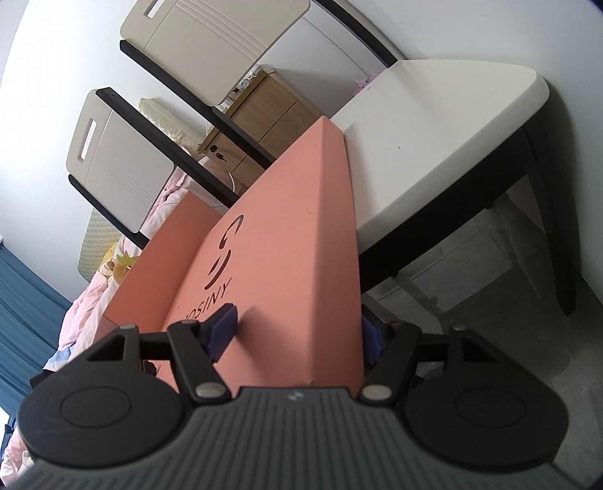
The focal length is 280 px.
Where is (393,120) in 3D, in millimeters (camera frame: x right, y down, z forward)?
(104, -127, 260)

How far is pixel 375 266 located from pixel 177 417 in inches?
7.53

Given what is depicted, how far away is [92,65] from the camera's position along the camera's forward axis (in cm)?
113.4

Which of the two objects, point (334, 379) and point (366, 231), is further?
point (366, 231)

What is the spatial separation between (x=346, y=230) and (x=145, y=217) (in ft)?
2.31

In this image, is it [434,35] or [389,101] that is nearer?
[434,35]

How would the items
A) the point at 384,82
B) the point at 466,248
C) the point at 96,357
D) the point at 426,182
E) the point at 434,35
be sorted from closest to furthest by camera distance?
the point at 96,357
the point at 426,182
the point at 434,35
the point at 384,82
the point at 466,248

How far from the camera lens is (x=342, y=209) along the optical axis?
0.614 feet

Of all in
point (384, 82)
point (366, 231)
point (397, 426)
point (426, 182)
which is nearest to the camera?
point (397, 426)

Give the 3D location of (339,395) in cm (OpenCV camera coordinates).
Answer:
(1.0, 3.4, 5.5)

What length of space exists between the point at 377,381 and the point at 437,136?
0.607ft

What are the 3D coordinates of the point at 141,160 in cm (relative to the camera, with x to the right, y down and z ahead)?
(-37.6, -20.5, 60.7)

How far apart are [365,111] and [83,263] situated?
2.62 m

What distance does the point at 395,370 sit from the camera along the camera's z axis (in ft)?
0.21

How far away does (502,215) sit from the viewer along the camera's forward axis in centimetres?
59.4

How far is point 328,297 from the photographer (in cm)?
11.7

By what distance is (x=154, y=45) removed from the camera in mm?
439

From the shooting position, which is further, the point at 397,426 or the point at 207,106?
the point at 207,106

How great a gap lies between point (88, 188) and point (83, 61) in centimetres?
126.7

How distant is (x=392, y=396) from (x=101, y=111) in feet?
2.61

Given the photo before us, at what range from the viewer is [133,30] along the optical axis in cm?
41.8

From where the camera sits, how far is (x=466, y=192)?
0.543 ft

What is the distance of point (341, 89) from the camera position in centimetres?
127.7
